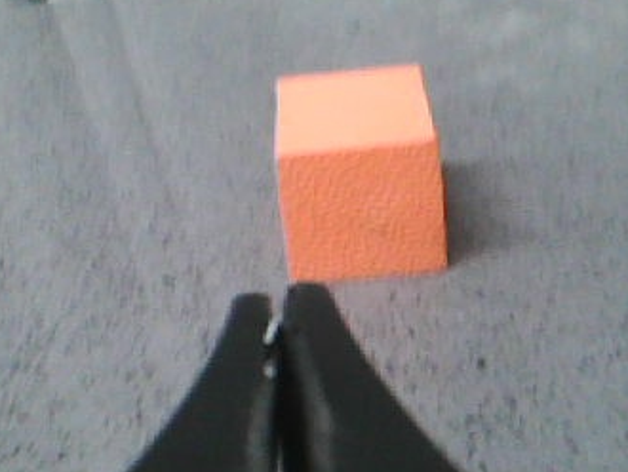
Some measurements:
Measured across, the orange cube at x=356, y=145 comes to 0.058 m.
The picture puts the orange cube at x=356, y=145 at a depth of 0.331 m.
